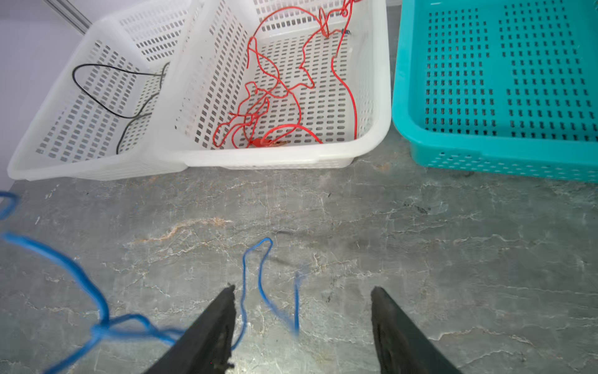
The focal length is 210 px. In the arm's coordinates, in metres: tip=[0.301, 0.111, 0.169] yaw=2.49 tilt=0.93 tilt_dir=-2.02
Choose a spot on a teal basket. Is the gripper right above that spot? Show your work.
Teal basket: pixel (495, 96)
Going straight down, the gripper lands at: (337, 290)
Gap right in the picture ≈ 0.217 m
Gap up in the picture ≈ 0.204 m
Picture right, in the arm's axes = (cos(yaw), sin(yaw)) = (cos(2.49), sin(2.49)) = (-0.795, 0.606)
Picture up, in the arm's axes = (-sin(yaw), cos(yaw)) = (-0.606, -0.795)
Move = gap right × picture right + gap up × picture up = 0.217 × (-0.795, 0.606) + 0.204 × (-0.606, -0.795) = (-0.296, -0.031) m
Target = tip + move = (0.301, 0.111) + (-0.296, -0.031) = (0.005, 0.080) m
Distance to move = √((-0.296)² + (-0.031)²) = 0.298 m
Lined up (within 0.02 m)? 0.298 ≥ 0.02, so no
